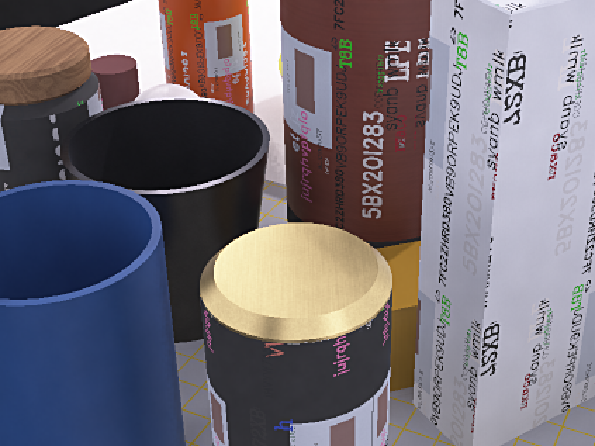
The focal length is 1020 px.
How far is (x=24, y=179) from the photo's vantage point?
467 mm

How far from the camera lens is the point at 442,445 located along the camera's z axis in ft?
1.334

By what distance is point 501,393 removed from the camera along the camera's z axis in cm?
38.7

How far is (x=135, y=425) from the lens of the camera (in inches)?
13.43

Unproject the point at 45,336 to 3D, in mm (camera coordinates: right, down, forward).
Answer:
(-74, 33, 308)

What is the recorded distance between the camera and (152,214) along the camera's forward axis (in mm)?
341

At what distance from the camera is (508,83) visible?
31.1 cm

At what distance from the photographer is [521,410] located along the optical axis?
400 millimetres

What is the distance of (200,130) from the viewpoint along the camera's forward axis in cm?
48.4

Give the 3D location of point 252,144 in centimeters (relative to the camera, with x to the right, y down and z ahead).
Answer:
(-2.0, -3.6, 46.5)

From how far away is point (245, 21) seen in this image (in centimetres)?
60.8
